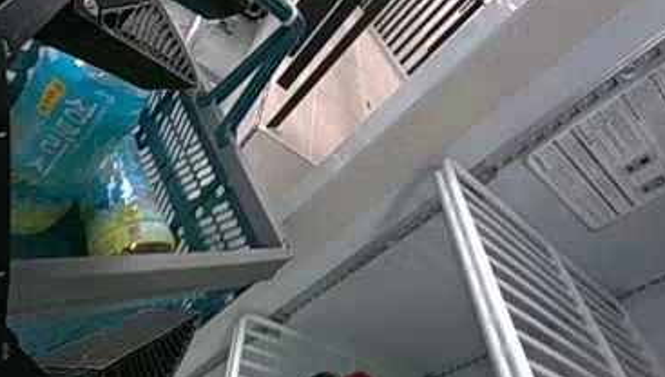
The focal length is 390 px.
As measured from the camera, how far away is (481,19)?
26.6cm

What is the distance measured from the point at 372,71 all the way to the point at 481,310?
101.98 inches

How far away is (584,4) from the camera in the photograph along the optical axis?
24.0 cm

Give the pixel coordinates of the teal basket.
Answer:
[153,274]

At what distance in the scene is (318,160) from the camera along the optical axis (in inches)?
50.85

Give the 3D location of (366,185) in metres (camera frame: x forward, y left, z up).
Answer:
(0.335, -0.029, 0.002)

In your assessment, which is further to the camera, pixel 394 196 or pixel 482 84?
pixel 394 196

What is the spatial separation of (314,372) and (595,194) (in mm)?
350

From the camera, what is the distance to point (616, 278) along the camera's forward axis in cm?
42.2

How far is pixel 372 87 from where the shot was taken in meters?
2.353

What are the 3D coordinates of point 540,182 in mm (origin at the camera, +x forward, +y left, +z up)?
(332, -178, 5)

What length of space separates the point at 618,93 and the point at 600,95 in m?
0.013

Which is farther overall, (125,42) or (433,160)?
(433,160)

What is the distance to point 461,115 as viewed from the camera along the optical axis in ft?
0.956

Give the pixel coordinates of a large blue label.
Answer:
[71, 129]

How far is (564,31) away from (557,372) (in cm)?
21.1

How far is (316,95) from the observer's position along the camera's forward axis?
5.320 feet

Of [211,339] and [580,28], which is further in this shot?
[211,339]

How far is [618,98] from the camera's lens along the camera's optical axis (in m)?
0.280
